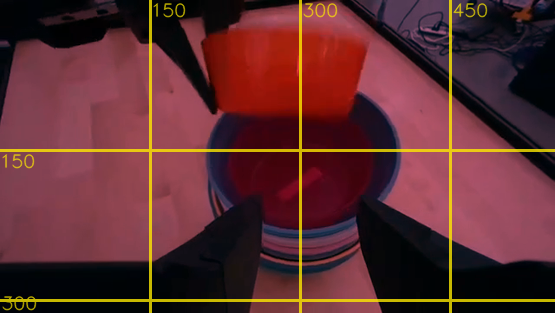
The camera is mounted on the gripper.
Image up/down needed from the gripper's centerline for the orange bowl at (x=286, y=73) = up
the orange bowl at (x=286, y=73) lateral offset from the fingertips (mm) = left: 7
